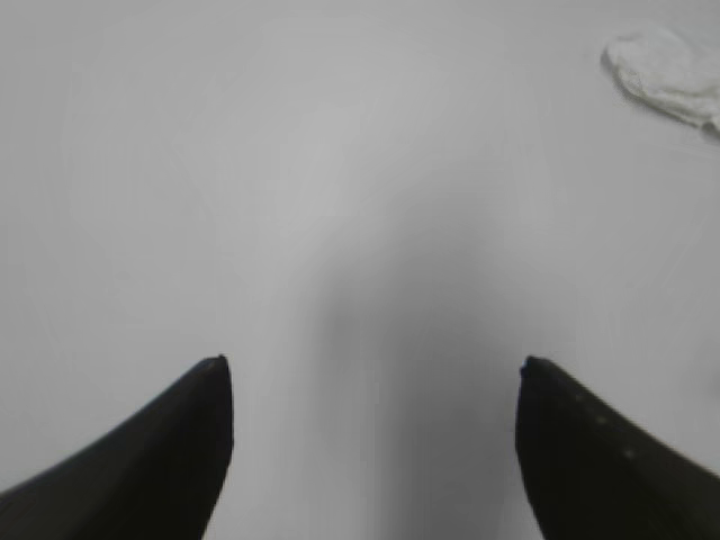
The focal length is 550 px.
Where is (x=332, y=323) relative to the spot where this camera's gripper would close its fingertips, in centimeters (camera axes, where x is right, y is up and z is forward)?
(-1.9, -0.6, 18.4)

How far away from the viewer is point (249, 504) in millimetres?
318

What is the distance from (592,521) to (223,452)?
0.070 meters

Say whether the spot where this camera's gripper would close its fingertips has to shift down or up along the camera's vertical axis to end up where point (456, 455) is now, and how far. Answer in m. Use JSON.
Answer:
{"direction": "down", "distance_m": 0.079}

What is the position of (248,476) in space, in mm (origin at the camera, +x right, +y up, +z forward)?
(-66, -126, 316)

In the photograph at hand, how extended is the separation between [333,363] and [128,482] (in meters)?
0.235

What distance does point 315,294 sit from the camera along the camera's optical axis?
0.994 ft

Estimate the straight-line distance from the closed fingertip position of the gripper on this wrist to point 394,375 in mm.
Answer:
189

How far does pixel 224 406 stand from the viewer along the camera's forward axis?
0.115 metres

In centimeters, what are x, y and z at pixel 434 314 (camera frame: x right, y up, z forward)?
(3.9, -3.3, 30.1)

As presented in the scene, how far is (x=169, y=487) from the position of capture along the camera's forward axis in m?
0.088

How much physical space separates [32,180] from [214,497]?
26.1 centimetres

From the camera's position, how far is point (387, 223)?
0.976ft

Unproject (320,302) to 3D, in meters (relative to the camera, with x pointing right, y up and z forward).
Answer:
(-0.024, -0.026, 0.303)

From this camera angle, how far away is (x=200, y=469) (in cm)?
10.2

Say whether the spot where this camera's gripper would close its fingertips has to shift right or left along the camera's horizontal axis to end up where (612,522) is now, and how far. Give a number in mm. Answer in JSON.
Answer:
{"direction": "right", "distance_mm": 32}

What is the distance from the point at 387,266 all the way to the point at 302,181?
0.065 m

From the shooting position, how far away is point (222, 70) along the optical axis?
29.3cm

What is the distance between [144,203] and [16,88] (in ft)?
0.297

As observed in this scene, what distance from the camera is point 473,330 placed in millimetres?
301

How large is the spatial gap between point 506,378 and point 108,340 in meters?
0.222

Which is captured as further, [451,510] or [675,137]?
[451,510]

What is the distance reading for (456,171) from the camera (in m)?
0.293
